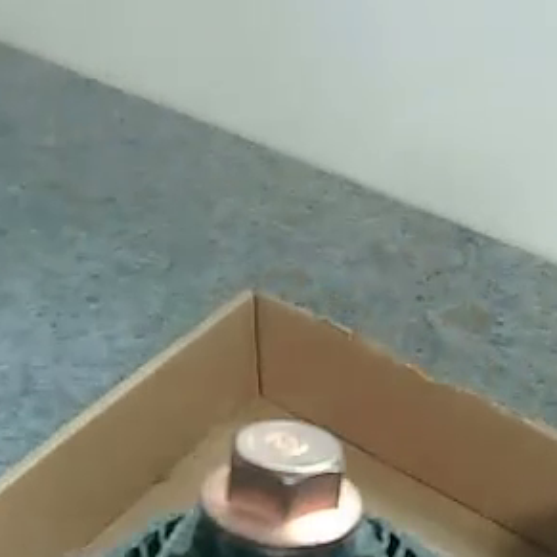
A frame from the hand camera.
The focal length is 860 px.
Estimate the bolt near (286, 469)'s real width, not how big it looks in the image. Use centimetres. Just the number.
Answer: 1.4
Find the depth of the bolt near (286, 469). Use centimetres. Just the number.
Answer: 10.4
Determine the distance from the bolt near (286, 469) to the cardboard box near (533, 517). Use centimetres. Just the number.
Answer: 20.3
